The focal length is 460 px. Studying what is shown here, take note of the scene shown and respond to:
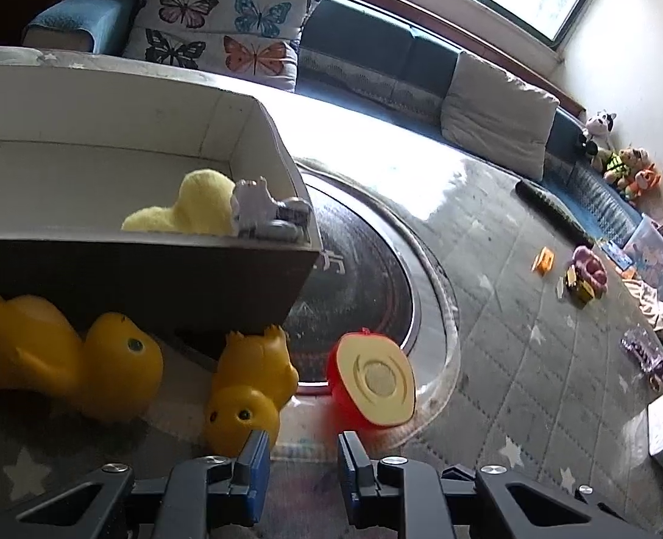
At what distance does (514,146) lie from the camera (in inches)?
77.65

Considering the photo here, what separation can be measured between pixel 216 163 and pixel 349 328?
18.4 centimetres

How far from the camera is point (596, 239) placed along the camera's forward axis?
1.786m

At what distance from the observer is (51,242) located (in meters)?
0.164

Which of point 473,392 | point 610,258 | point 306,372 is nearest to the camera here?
point 306,372

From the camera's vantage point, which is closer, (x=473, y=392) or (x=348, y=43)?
(x=473, y=392)

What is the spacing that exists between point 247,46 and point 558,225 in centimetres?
120.9

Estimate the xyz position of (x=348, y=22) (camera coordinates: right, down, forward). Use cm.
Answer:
(8.3, -103.8, 169.4)

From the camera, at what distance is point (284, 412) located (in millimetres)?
234

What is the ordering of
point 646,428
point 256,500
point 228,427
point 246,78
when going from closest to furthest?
1. point 256,500
2. point 228,427
3. point 646,428
4. point 246,78

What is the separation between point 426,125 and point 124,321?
195.4 centimetres

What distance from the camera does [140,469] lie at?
0.177 metres

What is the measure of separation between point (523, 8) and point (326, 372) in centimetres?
316.2

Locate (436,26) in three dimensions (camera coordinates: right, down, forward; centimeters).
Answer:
(56.3, -129.9, 211.4)

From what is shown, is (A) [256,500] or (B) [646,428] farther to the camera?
(B) [646,428]

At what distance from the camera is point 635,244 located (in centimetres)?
174.8

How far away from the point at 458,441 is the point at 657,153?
246.2 cm

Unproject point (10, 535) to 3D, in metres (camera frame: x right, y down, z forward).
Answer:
(-0.053, 0.042, 0.051)

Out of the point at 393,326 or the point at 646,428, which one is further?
the point at 646,428

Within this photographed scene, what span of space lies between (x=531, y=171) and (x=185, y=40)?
161.2cm

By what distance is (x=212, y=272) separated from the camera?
0.214 meters

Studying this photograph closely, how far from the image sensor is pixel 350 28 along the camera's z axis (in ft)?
5.608

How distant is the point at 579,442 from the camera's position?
0.317m
